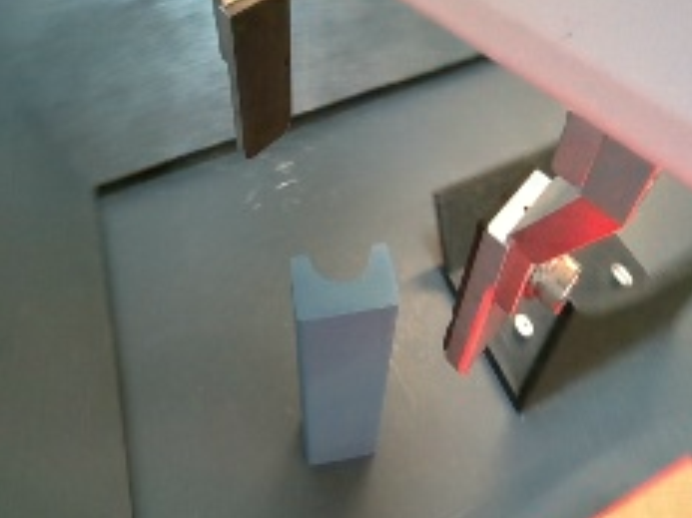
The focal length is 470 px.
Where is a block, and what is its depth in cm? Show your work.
Position in the image: (346, 330)
Edges: (297, 357), (389, 350)
Span in the image = √((389 − 297)² + (357 − 350)²) = 92 px
Actual span ≈ 3.8 cm
Depth = focal length × actual span / span in the image = 470 × 3.8 / 92 = 19.4 cm
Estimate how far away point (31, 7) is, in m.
0.313
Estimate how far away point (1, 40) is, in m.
0.310
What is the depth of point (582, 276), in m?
0.297
